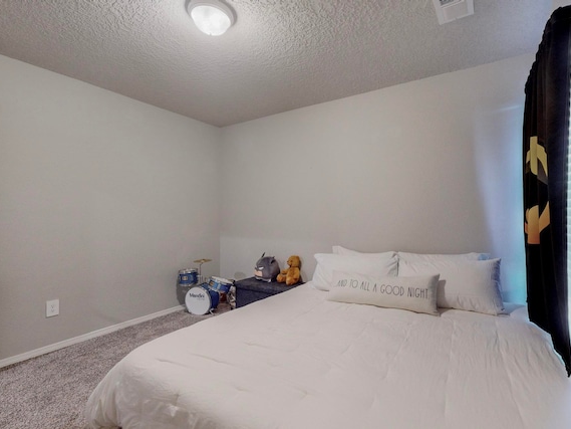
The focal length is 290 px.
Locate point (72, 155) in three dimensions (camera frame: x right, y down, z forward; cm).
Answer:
(-192, -53, 263)

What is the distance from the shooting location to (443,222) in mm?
2586

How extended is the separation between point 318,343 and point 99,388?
1.08m

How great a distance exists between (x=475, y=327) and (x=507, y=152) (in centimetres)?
147

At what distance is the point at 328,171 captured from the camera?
3.18 meters

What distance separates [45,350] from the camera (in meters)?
2.45

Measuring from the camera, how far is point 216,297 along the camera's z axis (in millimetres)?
3300

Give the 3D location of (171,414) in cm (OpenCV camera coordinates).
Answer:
(-42, 74, 108)

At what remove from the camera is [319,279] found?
2614mm

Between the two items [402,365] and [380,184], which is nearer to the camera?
[402,365]

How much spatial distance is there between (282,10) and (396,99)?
149 cm

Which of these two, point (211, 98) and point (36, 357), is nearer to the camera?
point (36, 357)

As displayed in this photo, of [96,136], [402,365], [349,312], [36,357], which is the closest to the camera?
[402,365]

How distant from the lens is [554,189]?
1289 mm

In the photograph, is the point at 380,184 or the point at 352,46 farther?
the point at 380,184

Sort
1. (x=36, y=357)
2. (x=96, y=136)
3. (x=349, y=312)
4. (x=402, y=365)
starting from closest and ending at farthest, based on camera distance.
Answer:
(x=402, y=365) → (x=349, y=312) → (x=36, y=357) → (x=96, y=136)

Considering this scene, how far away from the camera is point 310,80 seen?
269 cm

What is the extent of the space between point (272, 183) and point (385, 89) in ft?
5.19

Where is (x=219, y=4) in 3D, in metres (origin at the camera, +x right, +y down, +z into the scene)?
(-0.38, -1.21, 1.69)

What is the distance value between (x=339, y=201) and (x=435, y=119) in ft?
3.76

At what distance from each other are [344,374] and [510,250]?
193cm

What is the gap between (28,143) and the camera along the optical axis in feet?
7.79

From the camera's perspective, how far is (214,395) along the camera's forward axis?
3.44 ft
